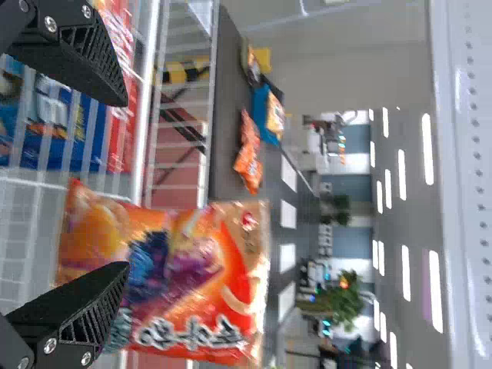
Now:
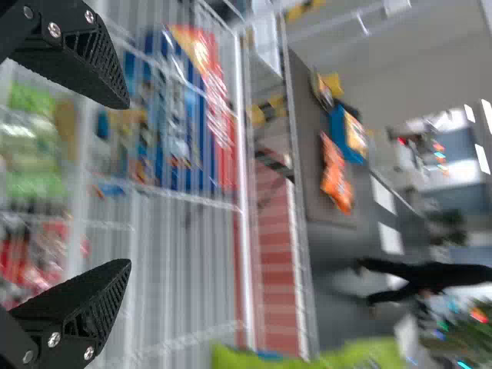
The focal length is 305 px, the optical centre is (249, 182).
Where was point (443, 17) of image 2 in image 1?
[372, 20]
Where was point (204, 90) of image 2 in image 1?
hidden
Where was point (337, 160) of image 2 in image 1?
[253, 139]
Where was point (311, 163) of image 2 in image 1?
[227, 139]
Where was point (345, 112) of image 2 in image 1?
[269, 91]
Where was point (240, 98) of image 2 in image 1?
[150, 57]
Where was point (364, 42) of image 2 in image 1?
[299, 23]
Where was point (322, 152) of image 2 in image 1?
[240, 130]
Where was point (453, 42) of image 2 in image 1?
[376, 47]
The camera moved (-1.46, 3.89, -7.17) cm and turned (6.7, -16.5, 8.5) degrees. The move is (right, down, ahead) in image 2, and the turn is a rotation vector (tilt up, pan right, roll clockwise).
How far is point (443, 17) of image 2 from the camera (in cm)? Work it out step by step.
In image 1: (372, 20)
Lens distortion: small
With the camera's turn undone = (372, 20) rotated by (-6.7, 16.5, -8.5) degrees = (451, 17)
Shift in x = 451 - 443 = 8 px, too small to triangulate
Estimated depth ≈ 140.8 cm
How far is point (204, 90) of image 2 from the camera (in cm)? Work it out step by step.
In image 1: hidden, so can't triangulate
Estimated depth ≈ 48.0 cm
